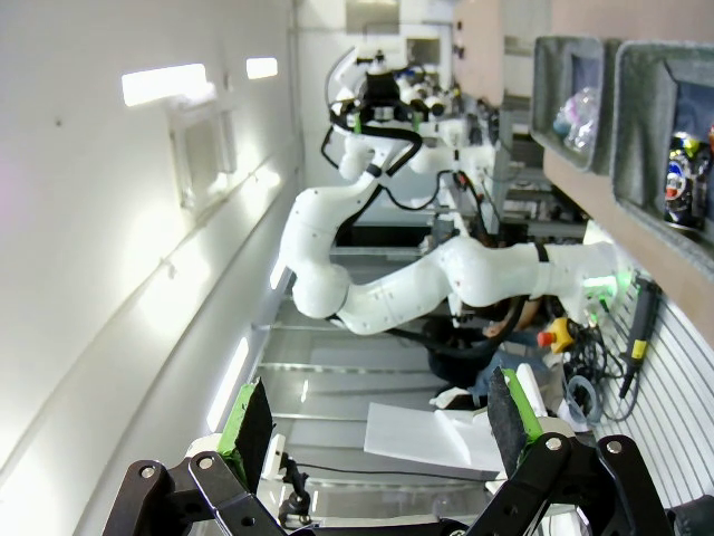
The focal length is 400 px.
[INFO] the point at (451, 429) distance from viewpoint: 4 feet.
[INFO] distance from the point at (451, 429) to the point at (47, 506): 6 feet.
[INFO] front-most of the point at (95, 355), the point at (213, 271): The point at (95, 355).
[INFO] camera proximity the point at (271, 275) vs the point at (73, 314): The point at (73, 314).
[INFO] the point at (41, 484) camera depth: 4 feet.
